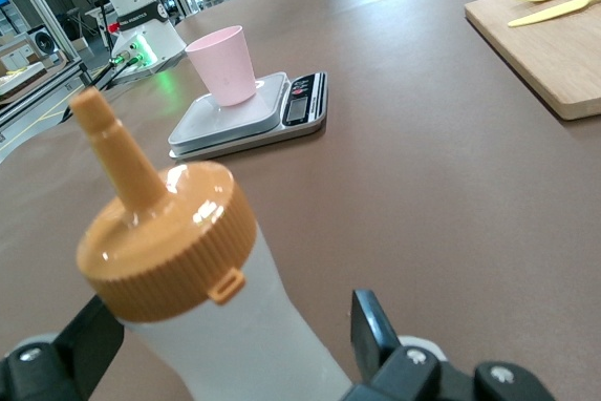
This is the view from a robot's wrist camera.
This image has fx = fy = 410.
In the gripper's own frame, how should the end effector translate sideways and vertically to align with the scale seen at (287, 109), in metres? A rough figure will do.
right 0.04 metres / up 0.07 metres
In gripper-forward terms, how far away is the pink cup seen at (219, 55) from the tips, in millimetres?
about 332 millimetres
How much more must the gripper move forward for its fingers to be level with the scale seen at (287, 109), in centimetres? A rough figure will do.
about 34 centimetres
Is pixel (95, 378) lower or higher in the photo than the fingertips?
lower
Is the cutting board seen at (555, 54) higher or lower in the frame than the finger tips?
higher
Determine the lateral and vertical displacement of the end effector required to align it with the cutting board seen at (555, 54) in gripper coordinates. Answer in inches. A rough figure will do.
right 12 inches / up 5 inches
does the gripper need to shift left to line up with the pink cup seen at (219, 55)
yes
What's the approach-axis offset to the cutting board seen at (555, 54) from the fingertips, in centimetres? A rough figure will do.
about 24 centimetres
